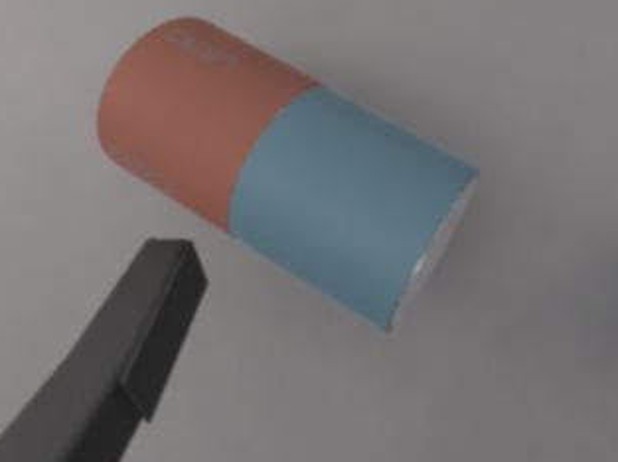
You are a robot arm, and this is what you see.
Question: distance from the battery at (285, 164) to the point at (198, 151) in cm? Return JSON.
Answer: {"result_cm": 1.5}

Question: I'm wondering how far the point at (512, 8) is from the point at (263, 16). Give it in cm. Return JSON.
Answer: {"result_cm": 5.5}

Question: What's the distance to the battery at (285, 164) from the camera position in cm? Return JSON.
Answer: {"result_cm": 8.4}

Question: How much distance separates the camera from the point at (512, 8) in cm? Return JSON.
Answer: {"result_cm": 9.8}

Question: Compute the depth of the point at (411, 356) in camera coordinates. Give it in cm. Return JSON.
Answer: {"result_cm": 11.2}

